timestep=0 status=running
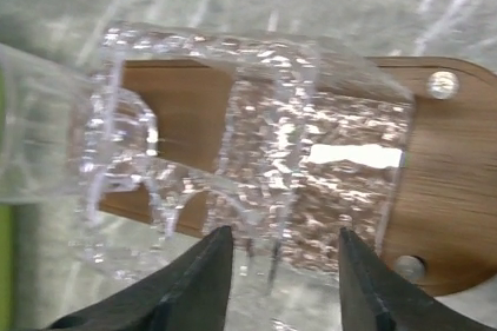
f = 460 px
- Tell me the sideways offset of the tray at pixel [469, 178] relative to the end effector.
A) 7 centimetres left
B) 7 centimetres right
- B
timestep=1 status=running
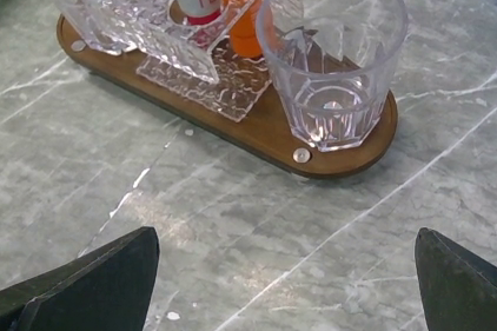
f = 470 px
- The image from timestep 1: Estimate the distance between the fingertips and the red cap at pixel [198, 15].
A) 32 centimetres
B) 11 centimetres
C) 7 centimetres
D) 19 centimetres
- D
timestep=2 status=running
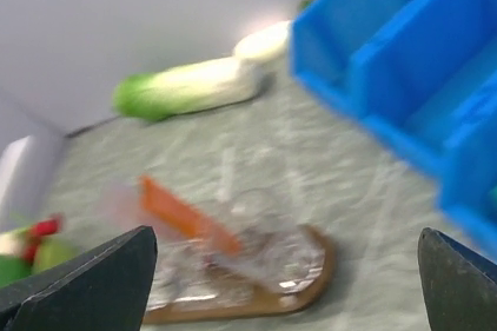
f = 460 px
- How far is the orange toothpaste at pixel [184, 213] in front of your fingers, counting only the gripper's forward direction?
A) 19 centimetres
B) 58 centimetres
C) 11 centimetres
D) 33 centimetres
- A
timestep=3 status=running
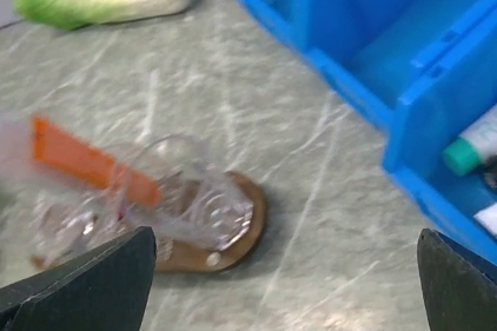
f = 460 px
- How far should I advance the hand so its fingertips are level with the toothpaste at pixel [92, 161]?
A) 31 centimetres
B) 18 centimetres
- B
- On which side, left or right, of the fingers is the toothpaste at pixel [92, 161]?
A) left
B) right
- A
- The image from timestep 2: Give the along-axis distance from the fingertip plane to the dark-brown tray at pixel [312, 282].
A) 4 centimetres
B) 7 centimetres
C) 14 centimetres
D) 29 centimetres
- C
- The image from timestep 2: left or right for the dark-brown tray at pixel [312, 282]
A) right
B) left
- A
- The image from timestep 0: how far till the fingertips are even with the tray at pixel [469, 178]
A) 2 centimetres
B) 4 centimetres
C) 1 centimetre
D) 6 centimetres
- B
